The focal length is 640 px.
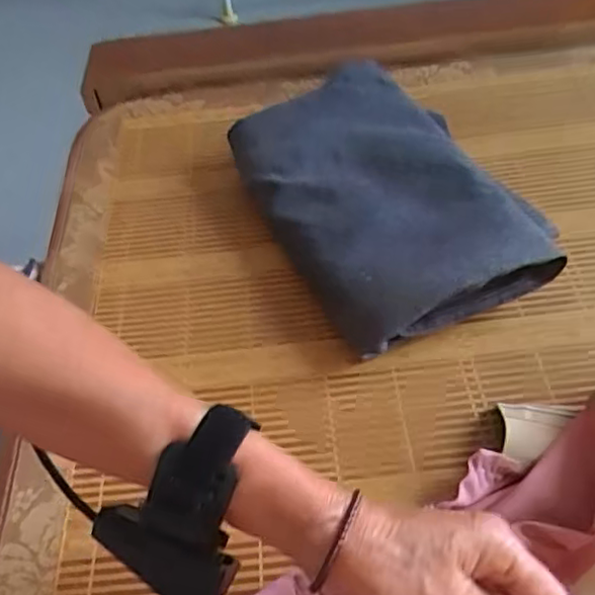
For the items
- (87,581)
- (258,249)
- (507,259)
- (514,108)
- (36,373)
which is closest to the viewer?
(36,373)

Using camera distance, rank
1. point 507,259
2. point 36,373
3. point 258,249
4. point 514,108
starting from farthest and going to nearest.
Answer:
point 514,108 → point 258,249 → point 507,259 → point 36,373

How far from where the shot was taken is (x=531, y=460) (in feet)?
1.249

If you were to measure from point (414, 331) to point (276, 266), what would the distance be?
0.421ft

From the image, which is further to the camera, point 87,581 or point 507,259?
point 507,259

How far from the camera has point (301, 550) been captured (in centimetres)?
28.3

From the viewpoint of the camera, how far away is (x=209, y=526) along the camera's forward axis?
29.7 cm

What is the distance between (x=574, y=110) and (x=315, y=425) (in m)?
0.428

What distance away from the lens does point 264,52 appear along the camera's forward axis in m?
0.679

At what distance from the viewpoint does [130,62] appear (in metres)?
0.701

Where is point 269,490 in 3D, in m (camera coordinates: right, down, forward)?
(-0.012, 0.084, 0.279)

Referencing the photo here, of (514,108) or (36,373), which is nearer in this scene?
(36,373)

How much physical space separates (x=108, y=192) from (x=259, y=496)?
1.287 feet

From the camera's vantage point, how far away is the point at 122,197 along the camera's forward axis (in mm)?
585

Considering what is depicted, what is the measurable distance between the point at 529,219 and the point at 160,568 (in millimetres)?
339

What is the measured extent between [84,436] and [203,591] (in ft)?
0.306

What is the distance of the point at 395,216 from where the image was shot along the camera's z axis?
1.604 feet

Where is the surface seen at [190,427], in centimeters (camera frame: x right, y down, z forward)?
(-4.8, 5.8, 28.5)

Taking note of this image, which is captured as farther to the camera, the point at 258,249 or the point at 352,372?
the point at 258,249

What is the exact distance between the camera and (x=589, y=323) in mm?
462

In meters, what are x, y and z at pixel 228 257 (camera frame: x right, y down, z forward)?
(-0.057, -0.033, 0.527)

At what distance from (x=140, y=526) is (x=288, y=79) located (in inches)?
19.82

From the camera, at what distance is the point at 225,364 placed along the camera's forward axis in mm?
469
